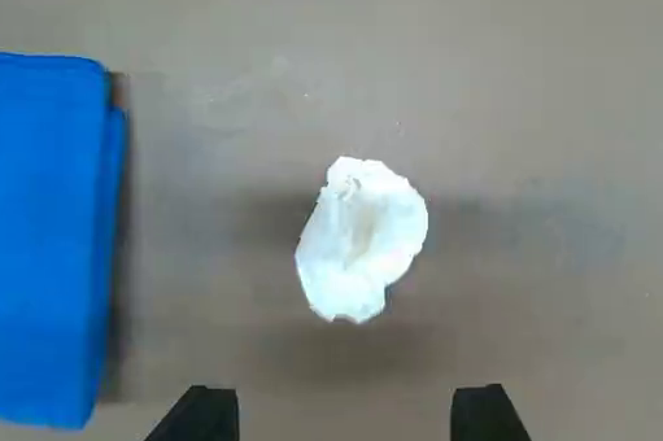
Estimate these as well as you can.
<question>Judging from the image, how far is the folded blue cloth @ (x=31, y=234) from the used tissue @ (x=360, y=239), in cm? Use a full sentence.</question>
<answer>The real-world distance between the folded blue cloth @ (x=31, y=234) and the used tissue @ (x=360, y=239) is approximately 15.8 cm.</answer>
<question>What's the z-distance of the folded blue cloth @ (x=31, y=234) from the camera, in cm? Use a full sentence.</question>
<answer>The folded blue cloth @ (x=31, y=234) appears at a camera distance of 23.9 cm.</answer>
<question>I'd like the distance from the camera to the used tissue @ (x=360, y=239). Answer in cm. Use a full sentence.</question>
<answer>The used tissue @ (x=360, y=239) sits 25.6 cm from the camera.</answer>
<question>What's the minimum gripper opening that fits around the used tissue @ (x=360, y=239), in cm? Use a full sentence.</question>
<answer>From the image, the width of the used tissue @ (x=360, y=239) is estimated at 5.9 cm.</answer>
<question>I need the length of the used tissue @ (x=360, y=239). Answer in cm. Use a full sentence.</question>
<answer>The longest measurement of the used tissue @ (x=360, y=239) is around 8.3 cm.</answer>
